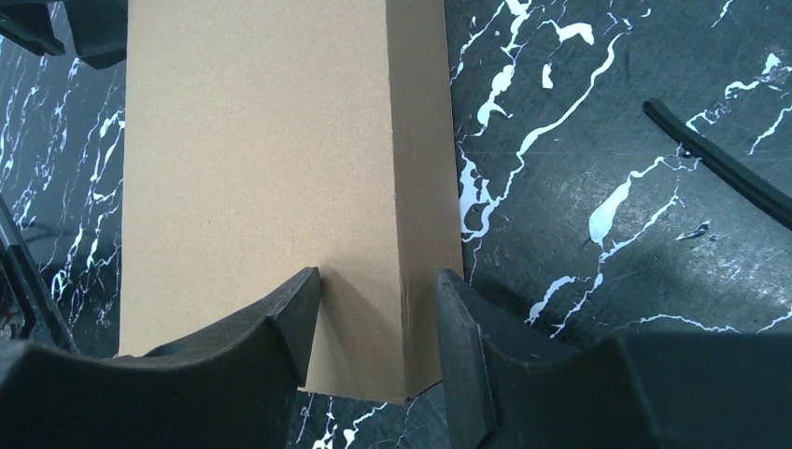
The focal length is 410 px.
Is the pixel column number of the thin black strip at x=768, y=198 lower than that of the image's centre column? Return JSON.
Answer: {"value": "no"}
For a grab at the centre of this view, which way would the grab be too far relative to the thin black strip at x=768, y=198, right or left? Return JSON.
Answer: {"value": "left"}
